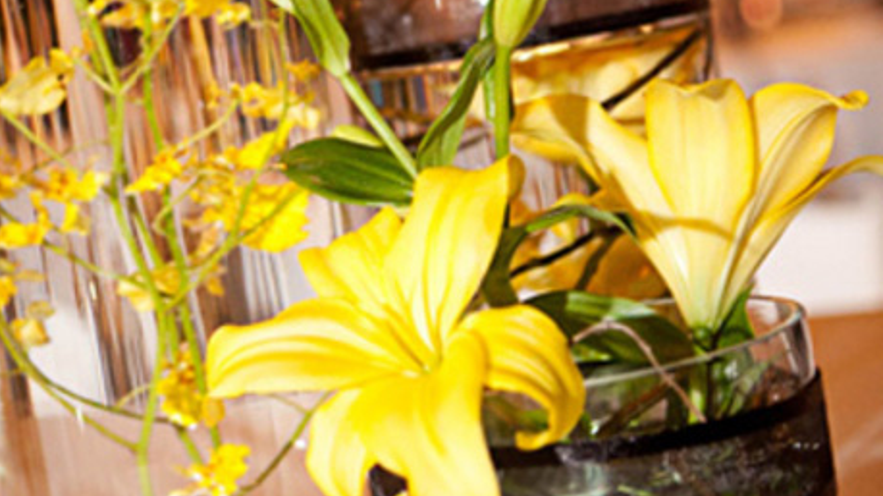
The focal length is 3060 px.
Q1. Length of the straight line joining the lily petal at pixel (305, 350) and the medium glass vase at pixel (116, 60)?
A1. 203 mm

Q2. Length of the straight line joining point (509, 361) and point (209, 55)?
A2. 264 mm

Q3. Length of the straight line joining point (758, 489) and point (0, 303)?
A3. 324 mm

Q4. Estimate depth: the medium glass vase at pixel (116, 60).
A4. 1170 mm

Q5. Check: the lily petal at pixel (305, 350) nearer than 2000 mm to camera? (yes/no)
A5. yes

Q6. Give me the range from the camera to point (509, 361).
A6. 951 mm

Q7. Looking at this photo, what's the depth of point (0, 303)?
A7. 1183 mm

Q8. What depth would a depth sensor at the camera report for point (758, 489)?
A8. 998 mm

